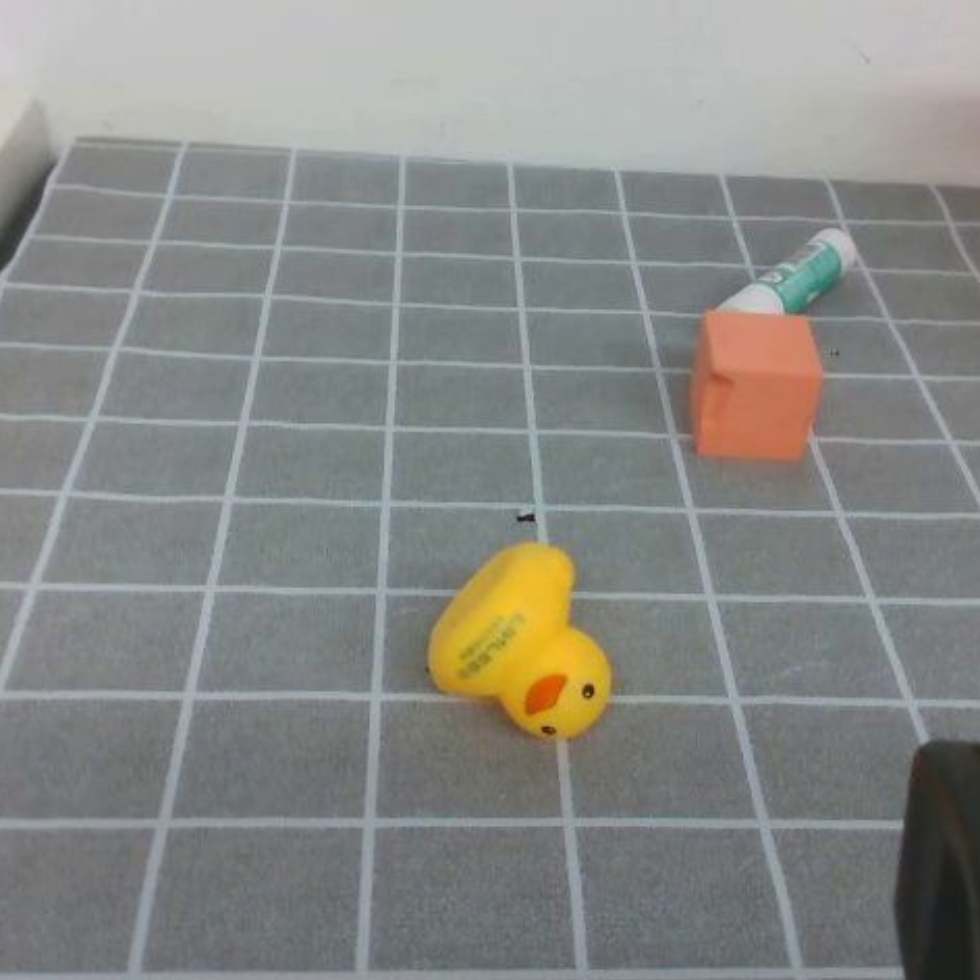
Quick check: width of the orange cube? 43 mm.
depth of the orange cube 413 mm.
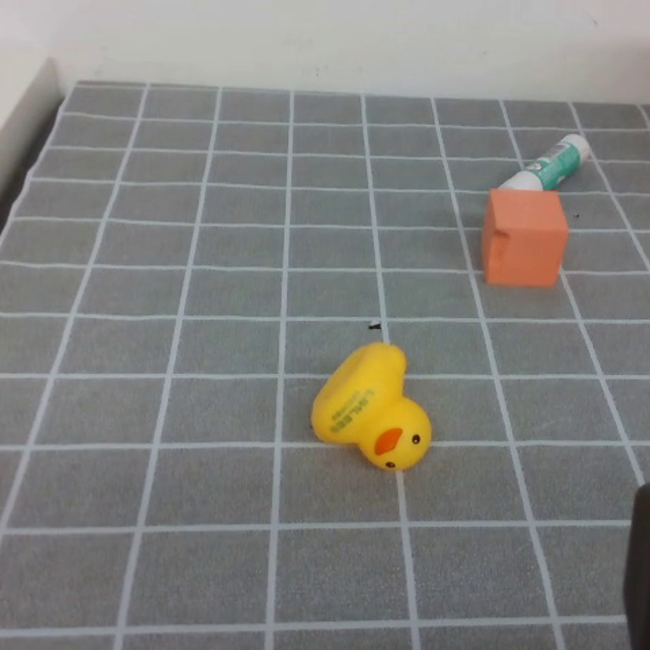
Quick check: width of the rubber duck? 47 mm.
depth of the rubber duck 326 mm.
